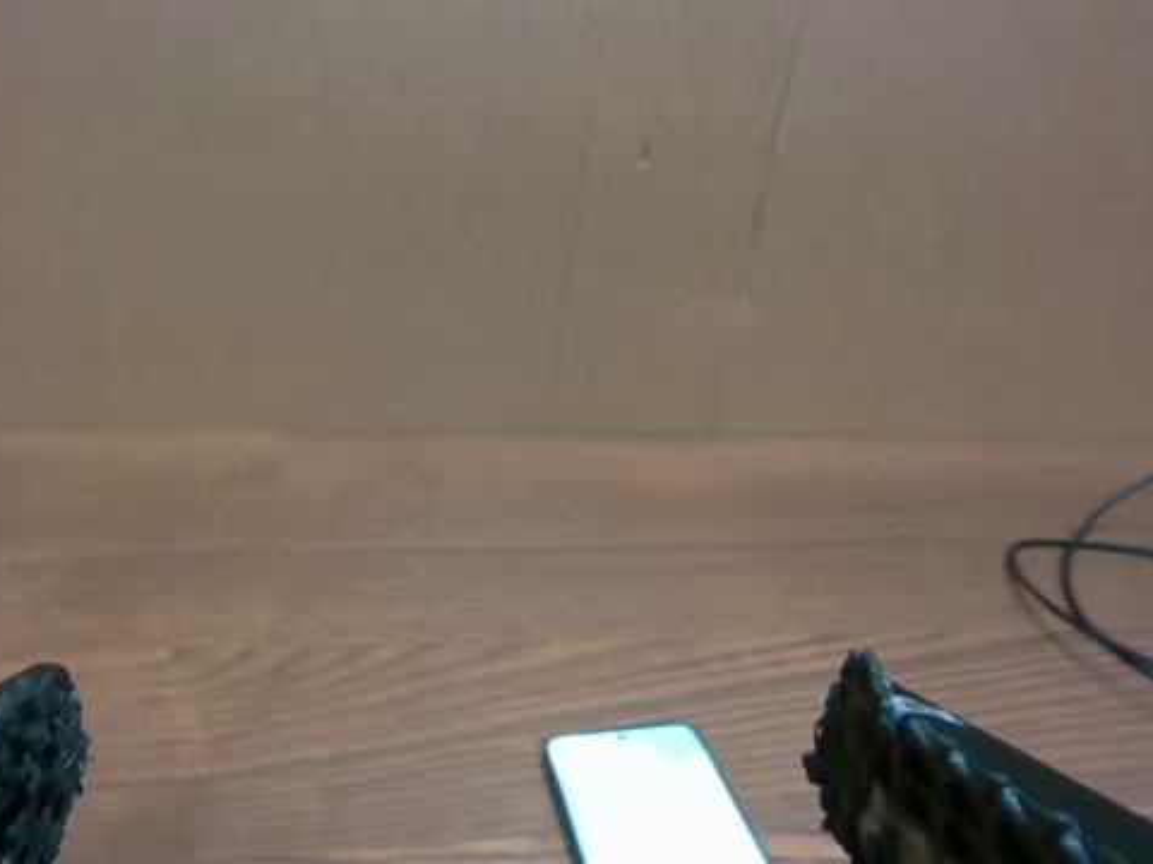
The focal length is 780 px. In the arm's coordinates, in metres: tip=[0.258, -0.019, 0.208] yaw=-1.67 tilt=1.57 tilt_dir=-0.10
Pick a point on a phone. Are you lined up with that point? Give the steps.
Phone: pixel (656, 800)
Spot straight below the gripper: below the image
Error right in the image ≈ 0.100 m
Error up in the image ≈ 0.158 m
Image right, in the arm's axes = (cos(yaw), sin(yaw)) = (cos(-1.67), sin(-1.67)) = (-0.099, -0.995)
Image up, in the arm's axes = (-sin(yaw), cos(yaw)) = (0.995, -0.099)
Move = error right * image right + error up * image up = 0.100 * (-0.099, -0.995) + 0.158 * (0.995, -0.099) = (0.147, -0.115) m
Target = tip + move = (0.258, -0.019) + (0.147, -0.115) = (0.405, -0.134) m
Distance to move = sqrt(0.147^2 + (-0.115)^2) = 0.187 m
Lined up (within 0.02 m)? 0.187 >= 0.02, so no
